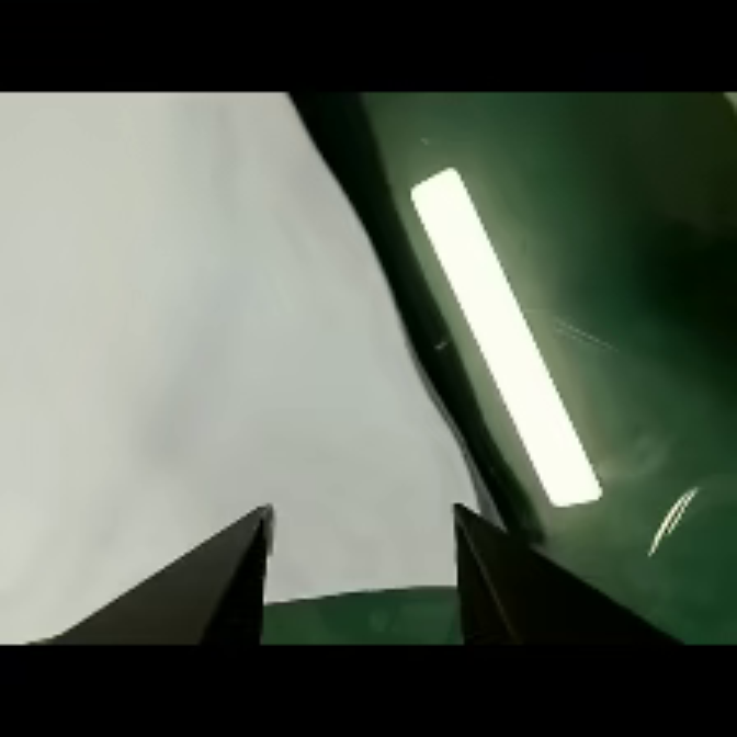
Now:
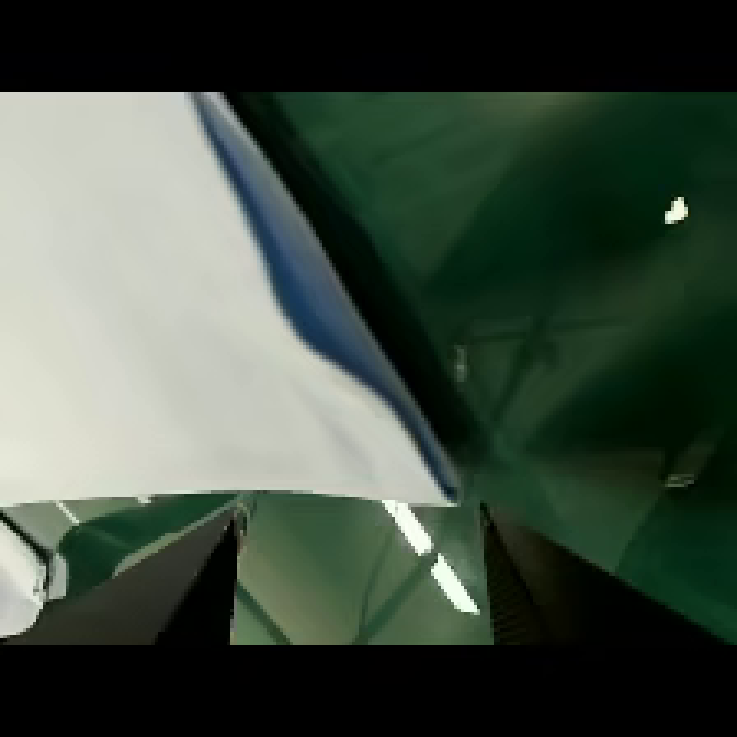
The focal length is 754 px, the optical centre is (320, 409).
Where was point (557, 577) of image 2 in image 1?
on the gripper
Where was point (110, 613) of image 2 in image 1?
on the gripper
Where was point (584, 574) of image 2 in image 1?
on the gripper
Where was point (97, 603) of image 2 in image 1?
on the gripper
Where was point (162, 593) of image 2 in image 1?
on the gripper
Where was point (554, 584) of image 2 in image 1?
on the gripper
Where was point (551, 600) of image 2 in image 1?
on the gripper
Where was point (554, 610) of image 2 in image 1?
on the gripper
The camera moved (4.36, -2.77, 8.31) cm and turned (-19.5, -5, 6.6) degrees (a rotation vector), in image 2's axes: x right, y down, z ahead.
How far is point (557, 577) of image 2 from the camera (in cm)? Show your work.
Match in image 1: it moves with the camera, so can't triangulate
Depth ≈ 13.7 cm
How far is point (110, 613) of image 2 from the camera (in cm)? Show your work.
Match in image 1: it moves with the camera, so can't triangulate
Depth ≈ 11.1 cm
